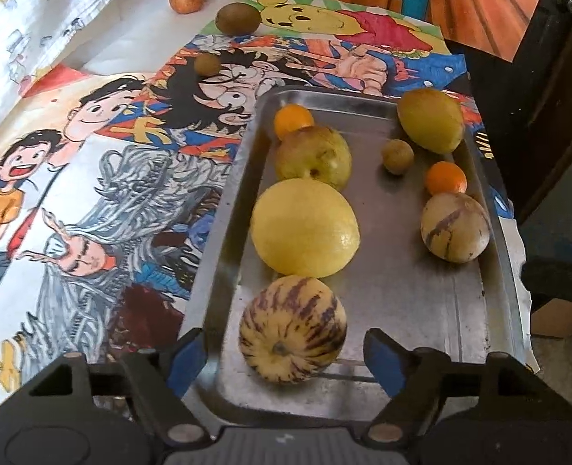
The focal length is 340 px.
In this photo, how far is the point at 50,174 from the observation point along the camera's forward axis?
24.5cm

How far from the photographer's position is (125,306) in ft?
0.579

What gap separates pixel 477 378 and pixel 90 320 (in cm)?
19.0

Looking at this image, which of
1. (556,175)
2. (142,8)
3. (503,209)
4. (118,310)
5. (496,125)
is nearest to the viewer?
(118,310)

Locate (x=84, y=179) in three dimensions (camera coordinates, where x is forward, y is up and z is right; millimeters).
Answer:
(229, 43, -156)

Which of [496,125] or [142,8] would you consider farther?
[496,125]

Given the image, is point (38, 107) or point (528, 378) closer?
point (528, 378)

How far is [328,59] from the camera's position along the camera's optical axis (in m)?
0.377

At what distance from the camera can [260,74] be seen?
34.6 cm

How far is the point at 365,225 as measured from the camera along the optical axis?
0.231 m

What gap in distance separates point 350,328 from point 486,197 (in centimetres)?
15.6

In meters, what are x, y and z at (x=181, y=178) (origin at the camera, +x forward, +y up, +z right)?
(0.246, 0.041, -0.078)

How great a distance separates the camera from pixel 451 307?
0.196m

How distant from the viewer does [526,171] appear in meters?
0.841

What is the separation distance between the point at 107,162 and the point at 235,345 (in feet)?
0.580

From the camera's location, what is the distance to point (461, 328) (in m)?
0.188

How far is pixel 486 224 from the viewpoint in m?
0.193

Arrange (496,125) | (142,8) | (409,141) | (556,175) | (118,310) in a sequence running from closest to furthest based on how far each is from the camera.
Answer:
(118,310), (409,141), (142,8), (556,175), (496,125)

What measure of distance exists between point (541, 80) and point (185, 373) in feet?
3.695

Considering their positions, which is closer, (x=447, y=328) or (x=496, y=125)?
(x=447, y=328)

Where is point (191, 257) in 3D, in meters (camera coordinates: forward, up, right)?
(0.204, -0.015, -0.058)

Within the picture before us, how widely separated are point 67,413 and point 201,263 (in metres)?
0.141

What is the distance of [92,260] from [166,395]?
162 mm
